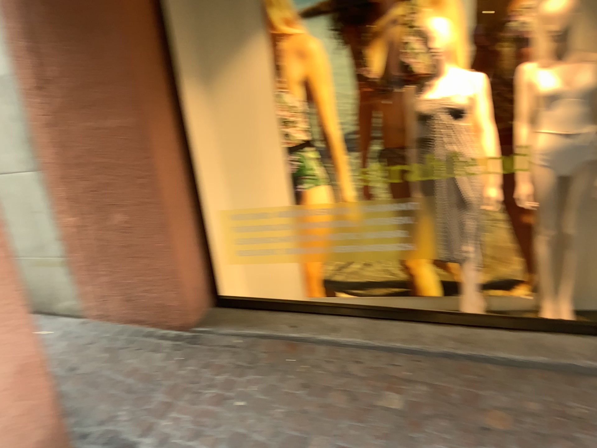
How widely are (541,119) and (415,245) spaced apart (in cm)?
91

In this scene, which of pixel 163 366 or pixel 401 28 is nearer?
pixel 163 366

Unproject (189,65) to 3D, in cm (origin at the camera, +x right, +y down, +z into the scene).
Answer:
(-67, -103, 319)

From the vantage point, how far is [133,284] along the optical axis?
2678 mm

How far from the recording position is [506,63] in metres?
2.72

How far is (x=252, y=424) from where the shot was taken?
78.8 inches

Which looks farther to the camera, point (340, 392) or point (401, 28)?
point (401, 28)

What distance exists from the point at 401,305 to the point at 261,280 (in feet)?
3.44

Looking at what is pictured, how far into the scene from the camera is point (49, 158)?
8.27 ft

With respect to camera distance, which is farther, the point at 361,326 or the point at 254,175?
the point at 254,175

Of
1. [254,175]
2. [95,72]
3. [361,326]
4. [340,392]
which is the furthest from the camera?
[254,175]

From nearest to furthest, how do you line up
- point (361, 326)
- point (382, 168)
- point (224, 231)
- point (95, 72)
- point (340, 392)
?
point (340, 392)
point (95, 72)
point (361, 326)
point (224, 231)
point (382, 168)

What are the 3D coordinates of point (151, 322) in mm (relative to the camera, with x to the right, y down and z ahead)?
(-787, 542, 2744)

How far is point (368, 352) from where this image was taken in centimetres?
243

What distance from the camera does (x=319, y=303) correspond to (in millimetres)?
2811

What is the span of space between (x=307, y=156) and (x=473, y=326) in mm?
1463

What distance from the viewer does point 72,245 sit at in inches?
106

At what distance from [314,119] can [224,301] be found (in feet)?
4.16

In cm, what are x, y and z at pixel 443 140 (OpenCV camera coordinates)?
(81, -45, 266)

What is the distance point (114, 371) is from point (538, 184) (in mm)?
2402

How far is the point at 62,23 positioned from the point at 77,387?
1.69 meters

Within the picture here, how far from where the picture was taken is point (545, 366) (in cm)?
223

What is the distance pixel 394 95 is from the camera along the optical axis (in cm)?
288
